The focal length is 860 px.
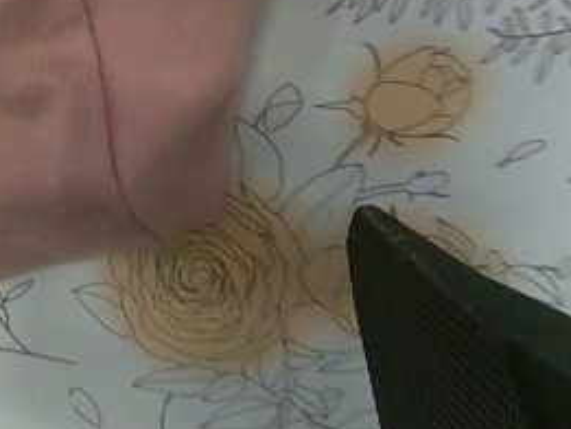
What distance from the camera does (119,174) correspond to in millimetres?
152

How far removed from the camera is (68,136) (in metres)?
0.15

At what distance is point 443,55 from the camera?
6.21 inches

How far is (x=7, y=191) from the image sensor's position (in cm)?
15.7

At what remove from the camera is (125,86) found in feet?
0.49

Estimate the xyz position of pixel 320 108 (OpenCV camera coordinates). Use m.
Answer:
(0.006, -0.020, 0.163)

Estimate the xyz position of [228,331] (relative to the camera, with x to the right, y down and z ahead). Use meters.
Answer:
(-0.012, 0.024, 0.183)

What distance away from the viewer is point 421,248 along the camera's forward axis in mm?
128

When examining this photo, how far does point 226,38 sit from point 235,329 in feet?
0.21

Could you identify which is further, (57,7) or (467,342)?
(57,7)

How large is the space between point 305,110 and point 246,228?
27 mm

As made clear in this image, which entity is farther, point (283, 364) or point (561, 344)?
point (283, 364)

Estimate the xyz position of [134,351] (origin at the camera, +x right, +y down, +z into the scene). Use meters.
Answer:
(-0.033, 0.029, 0.187)

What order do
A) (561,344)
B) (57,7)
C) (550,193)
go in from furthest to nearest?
1. (550,193)
2. (57,7)
3. (561,344)

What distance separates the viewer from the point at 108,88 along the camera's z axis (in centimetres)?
14.9

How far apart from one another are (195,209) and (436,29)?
5.4 centimetres

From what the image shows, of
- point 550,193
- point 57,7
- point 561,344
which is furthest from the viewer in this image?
point 550,193

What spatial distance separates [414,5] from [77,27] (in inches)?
2.36

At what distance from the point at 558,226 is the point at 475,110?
1.06 inches

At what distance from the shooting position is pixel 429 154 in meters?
0.17

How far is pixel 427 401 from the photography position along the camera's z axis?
4.57 inches

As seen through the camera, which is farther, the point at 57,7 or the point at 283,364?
the point at 283,364
